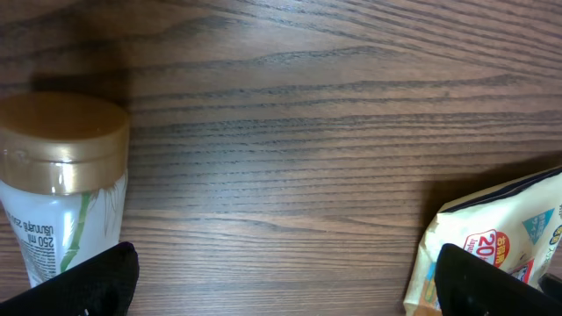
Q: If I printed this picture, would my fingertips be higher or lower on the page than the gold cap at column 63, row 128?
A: Lower.
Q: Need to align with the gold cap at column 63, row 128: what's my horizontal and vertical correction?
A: Left: 8.5 cm and up: 3.4 cm.
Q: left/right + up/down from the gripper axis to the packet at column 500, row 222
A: Right: 16.7 cm and down: 6.6 cm.
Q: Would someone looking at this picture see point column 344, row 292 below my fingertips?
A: Yes.
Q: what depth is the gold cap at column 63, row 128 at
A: 11.1 cm.
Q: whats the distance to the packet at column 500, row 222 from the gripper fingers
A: 20.6 cm.
